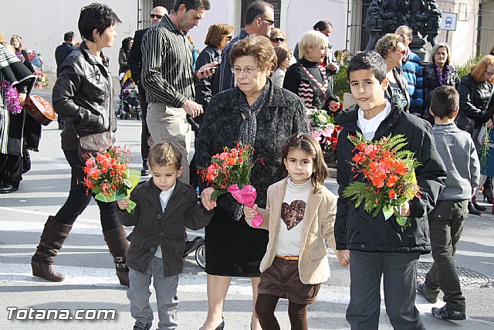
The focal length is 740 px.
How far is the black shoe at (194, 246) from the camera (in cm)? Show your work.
Edges: (183, 255), (204, 240)
Physical size across the line of sight ≈ 22.7 cm
Apparent size = √((204 − 183)² + (255 − 240)²) = 26 px
Distance from the camera = focal length × physical size ÷ apparent size = 740 × 22.7 ÷ 26 = 646.1 cm
